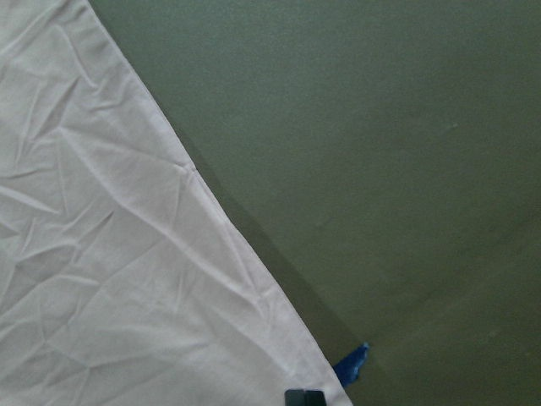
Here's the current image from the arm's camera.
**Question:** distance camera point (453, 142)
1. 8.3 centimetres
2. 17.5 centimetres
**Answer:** 2

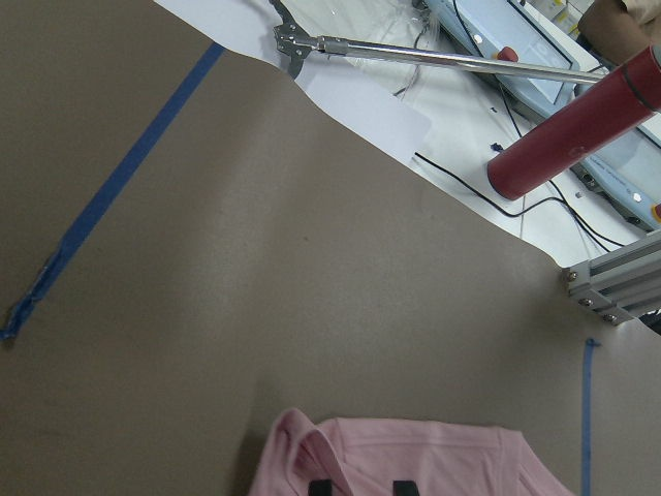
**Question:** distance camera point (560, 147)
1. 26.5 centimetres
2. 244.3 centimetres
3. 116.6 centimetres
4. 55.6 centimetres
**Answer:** 4

